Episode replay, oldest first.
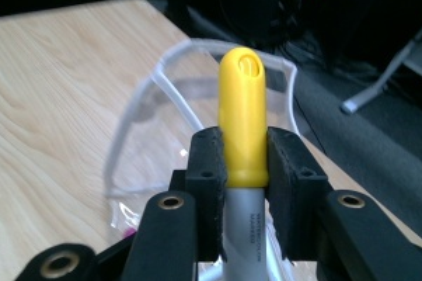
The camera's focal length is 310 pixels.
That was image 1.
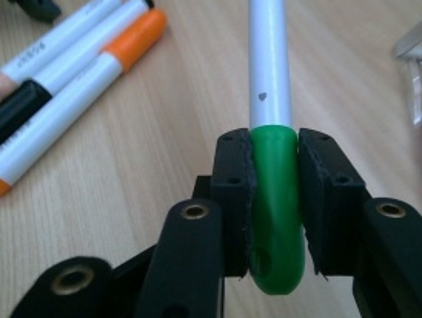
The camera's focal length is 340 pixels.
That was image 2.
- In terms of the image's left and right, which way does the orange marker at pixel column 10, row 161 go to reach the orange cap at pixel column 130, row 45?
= right
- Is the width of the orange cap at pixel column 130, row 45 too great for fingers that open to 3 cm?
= No
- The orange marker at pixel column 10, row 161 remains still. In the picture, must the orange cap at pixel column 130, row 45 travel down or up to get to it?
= down
